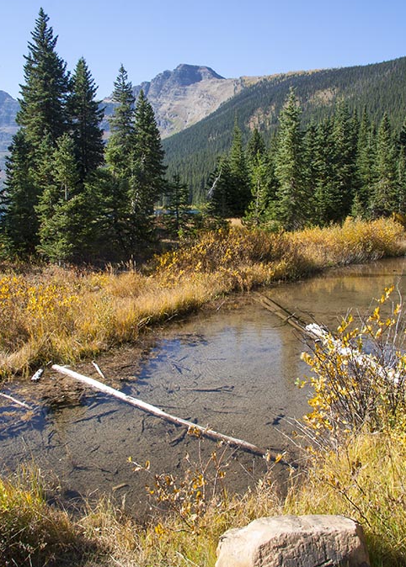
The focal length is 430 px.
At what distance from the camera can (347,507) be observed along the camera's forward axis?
310cm

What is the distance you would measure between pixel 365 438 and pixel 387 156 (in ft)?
136

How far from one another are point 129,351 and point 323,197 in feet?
99.8

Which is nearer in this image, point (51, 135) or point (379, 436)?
point (379, 436)

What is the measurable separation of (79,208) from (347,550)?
1433 centimetres

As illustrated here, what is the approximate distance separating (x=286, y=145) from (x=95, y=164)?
11529 mm

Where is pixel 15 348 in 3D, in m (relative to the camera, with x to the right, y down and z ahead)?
(-3.58, 1.25, 8.25)

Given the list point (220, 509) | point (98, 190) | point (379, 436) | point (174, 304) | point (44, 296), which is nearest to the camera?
point (220, 509)

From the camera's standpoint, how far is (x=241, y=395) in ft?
23.2

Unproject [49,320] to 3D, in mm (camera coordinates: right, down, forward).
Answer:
(-3208, 782, 9022)

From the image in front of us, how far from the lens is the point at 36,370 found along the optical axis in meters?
7.94

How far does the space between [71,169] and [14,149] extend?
24.8 ft

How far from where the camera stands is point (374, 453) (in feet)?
12.7

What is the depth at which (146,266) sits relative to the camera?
15.7m

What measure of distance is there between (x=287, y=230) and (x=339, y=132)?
853 inches

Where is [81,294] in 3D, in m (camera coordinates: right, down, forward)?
(-3.23, 0.30, 11.46)

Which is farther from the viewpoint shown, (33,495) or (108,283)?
(108,283)

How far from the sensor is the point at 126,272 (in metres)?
14.7

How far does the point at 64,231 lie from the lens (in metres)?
15.0

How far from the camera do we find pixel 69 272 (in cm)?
1426

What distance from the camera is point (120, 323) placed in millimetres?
9752

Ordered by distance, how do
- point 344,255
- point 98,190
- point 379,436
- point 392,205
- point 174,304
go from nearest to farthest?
1. point 379,436
2. point 174,304
3. point 98,190
4. point 344,255
5. point 392,205
